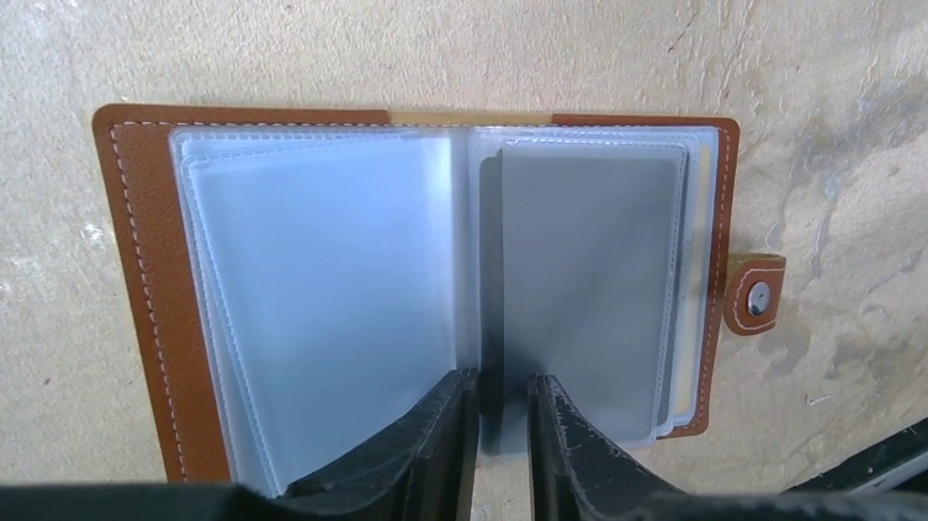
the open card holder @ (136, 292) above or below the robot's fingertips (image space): above
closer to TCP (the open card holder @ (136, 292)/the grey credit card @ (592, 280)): the grey credit card
